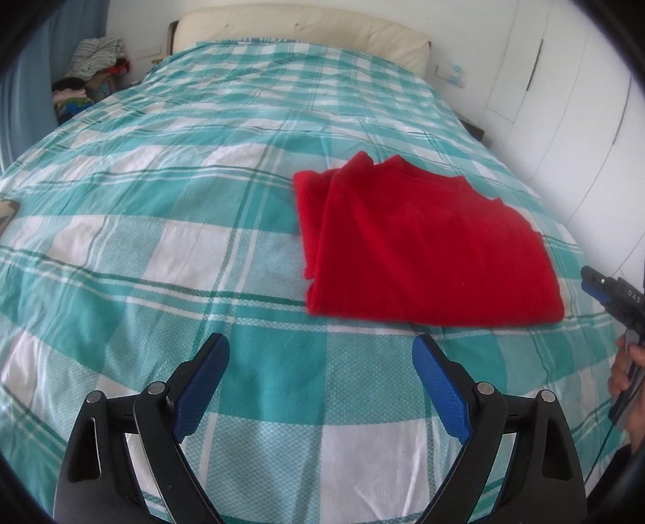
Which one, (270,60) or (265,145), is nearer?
(265,145)

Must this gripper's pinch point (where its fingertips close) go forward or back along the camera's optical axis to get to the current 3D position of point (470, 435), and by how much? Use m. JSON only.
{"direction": "back", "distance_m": 0.080}

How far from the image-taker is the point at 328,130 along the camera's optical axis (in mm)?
432

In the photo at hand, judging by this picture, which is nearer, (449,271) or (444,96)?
(449,271)

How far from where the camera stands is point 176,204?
0.792 ft

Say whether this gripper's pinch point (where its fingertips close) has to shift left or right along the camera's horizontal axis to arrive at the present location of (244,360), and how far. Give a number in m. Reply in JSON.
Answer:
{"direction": "left", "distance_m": 0.054}

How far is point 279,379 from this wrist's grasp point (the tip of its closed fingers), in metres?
0.058

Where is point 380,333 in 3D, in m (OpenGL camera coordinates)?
(0.049, -0.053, -0.192)

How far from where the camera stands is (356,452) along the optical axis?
0.131m

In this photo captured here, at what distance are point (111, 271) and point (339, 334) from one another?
0.743 ft

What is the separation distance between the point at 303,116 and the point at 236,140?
22.0cm

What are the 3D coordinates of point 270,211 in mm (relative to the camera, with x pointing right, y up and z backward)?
(-53, 61, -261)

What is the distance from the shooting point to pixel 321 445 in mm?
133

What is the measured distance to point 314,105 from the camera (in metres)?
0.630

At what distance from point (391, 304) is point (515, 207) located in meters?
0.409

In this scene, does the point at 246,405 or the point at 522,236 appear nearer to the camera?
the point at 246,405

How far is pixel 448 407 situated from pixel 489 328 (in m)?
0.187

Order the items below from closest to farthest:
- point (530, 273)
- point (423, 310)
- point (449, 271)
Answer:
point (423, 310)
point (449, 271)
point (530, 273)

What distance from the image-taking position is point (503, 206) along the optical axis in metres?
0.349

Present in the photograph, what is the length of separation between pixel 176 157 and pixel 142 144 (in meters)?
0.126

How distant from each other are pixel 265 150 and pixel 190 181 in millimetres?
124

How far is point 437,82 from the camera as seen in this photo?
129.0 centimetres

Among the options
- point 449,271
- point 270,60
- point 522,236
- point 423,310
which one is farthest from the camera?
point 270,60

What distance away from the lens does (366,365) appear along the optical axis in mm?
173

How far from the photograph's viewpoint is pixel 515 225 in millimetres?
314

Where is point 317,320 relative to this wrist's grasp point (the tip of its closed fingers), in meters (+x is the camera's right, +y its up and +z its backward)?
(-0.002, -0.006, -0.064)

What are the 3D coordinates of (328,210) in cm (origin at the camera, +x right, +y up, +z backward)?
(0.9, 6.0, -25.6)
